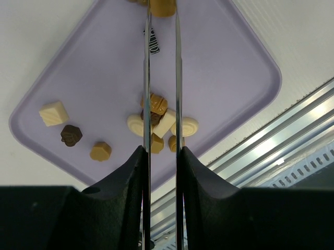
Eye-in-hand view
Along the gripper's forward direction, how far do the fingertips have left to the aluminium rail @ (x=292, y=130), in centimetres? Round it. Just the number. 10
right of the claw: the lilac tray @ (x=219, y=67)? yes
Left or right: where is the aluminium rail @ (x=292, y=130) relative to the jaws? right
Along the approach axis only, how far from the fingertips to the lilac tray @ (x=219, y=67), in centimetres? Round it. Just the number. 13
